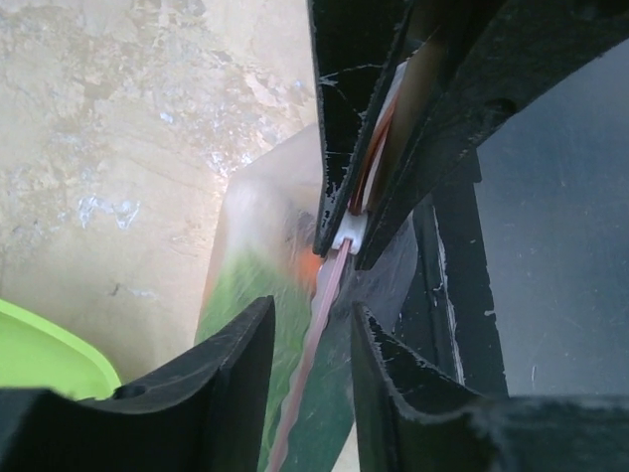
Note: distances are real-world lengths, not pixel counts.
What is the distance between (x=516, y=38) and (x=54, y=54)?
0.536m

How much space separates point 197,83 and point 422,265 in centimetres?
31.8

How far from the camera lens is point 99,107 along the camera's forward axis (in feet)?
1.519

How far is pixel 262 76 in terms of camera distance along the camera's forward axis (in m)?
0.491

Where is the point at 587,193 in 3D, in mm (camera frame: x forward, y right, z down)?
(485, 320, -50)

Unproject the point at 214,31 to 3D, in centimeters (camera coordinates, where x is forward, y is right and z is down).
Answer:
(49.9, -11.5, -23.6)

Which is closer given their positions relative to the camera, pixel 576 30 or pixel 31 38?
pixel 576 30

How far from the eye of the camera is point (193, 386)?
76 mm

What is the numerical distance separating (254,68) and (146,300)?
281 mm

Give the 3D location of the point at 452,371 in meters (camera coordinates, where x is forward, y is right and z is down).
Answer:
(0.423, 0.139, 0.136)

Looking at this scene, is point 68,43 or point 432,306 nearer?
point 432,306

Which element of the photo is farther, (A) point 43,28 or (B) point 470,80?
(A) point 43,28

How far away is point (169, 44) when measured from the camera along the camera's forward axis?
49.0 centimetres

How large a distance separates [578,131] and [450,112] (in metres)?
0.515

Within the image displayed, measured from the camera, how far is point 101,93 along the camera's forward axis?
468mm

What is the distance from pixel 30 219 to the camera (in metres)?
0.429

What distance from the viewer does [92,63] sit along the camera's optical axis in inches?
18.70

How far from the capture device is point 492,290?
1.466 feet

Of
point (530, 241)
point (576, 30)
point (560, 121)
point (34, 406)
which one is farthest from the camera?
point (560, 121)

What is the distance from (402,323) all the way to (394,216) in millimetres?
326

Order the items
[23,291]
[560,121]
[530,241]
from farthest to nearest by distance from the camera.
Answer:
[560,121]
[530,241]
[23,291]

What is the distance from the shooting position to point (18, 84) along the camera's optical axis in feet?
1.512

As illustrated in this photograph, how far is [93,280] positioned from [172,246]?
0.258 feet
